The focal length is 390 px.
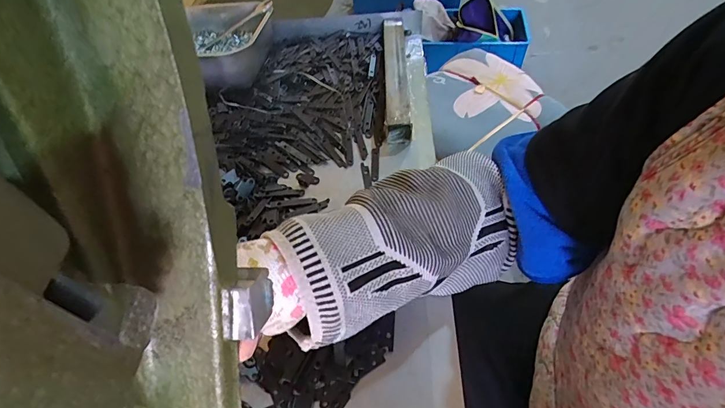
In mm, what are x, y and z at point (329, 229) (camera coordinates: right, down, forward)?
(-22, 17, 256)

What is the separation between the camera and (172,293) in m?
0.13

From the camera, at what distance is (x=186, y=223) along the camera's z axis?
0.12 meters

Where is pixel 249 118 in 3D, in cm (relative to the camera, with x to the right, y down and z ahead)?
(-14.4, -10.9, 49.7)

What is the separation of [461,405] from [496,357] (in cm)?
19.7

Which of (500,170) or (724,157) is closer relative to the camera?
(724,157)

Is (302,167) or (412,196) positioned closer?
(412,196)

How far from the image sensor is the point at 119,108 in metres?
0.11

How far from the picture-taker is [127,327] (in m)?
0.09

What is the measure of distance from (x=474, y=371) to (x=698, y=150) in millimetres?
361

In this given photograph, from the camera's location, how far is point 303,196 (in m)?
0.43

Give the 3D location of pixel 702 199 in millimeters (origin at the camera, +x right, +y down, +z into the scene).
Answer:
(165, -2, 188)

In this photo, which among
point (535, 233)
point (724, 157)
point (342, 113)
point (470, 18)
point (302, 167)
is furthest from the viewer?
point (470, 18)

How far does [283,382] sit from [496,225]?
8.34 inches

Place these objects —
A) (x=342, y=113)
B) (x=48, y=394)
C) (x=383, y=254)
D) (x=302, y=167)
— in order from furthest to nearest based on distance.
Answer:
(x=342, y=113), (x=302, y=167), (x=383, y=254), (x=48, y=394)

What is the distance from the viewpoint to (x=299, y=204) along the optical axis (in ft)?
1.38

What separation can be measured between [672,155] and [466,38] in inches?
64.60

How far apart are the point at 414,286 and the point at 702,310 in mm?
158

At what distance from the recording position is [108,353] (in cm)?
8.6

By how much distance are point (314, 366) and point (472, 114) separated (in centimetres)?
70.0

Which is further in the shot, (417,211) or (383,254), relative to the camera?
(417,211)

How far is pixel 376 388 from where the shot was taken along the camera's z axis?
1.004 feet

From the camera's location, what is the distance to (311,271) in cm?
23.8
